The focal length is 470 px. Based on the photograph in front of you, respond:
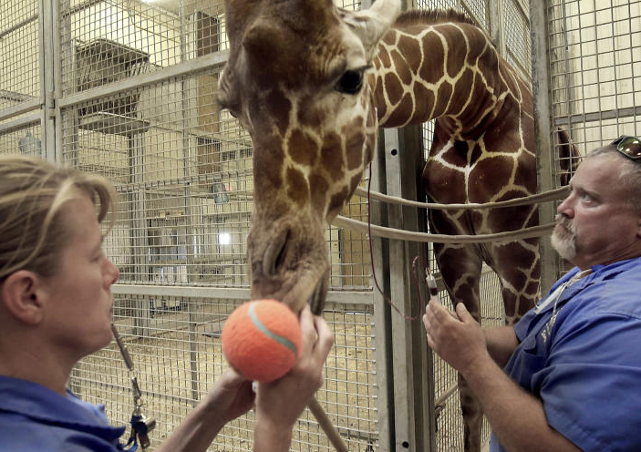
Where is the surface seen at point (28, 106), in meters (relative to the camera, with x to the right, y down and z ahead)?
(-1.87, -0.77, 2.87)

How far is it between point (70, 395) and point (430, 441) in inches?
62.8

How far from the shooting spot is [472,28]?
2097 mm

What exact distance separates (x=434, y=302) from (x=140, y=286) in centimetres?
194

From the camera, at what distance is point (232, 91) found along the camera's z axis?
1.34m

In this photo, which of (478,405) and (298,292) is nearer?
(298,292)

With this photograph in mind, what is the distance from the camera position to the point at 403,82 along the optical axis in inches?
71.6

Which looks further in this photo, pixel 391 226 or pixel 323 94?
pixel 391 226

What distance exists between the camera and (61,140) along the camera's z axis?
9.19 ft

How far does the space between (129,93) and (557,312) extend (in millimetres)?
2335

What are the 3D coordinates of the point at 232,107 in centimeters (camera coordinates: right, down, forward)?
(-26, -35, 138)

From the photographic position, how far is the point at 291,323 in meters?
0.74

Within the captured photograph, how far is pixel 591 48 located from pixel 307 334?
421 cm

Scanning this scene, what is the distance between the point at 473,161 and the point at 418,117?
1.21 feet

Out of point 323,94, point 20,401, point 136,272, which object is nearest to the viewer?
point 20,401

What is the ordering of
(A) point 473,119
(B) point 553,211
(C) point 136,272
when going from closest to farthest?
1. (B) point 553,211
2. (A) point 473,119
3. (C) point 136,272

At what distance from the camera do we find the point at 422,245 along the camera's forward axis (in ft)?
6.78

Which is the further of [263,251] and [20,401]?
[263,251]

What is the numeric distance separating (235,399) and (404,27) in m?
1.63

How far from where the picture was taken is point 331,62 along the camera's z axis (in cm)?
124

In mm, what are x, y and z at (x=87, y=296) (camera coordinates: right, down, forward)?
(-342, 103, 665)

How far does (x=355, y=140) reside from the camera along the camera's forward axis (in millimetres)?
1379

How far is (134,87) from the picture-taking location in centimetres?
250
